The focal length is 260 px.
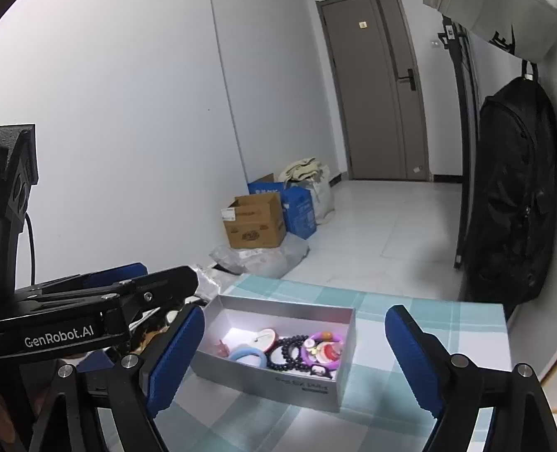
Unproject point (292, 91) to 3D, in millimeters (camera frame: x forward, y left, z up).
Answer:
(1786, -95, 1047)

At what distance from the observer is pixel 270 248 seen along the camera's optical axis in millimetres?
1224

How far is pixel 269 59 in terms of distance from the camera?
1.531 meters

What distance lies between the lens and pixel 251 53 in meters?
1.374

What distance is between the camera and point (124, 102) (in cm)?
81.5

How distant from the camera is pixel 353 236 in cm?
143.6

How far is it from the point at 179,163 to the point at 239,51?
0.826 m

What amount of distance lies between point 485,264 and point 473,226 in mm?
107

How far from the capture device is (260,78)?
1.478 metres

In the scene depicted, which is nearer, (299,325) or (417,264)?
(299,325)

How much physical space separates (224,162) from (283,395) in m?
1.250

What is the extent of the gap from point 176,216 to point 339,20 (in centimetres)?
240.2

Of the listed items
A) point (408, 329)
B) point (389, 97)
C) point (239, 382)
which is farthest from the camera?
point (389, 97)

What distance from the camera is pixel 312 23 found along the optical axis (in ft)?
6.473

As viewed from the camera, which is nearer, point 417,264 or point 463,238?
point 463,238

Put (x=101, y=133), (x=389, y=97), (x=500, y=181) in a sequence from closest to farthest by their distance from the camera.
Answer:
(x=500, y=181)
(x=101, y=133)
(x=389, y=97)

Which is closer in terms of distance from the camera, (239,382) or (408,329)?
(408,329)

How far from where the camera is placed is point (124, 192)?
88.9cm

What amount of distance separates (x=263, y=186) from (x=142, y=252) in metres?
0.740

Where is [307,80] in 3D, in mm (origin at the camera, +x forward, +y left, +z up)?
(1959, -233, 1271)

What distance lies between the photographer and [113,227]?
858 millimetres

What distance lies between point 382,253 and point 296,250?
1.438 ft

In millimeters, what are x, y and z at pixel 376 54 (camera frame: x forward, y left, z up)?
(1875, -886, 1632)
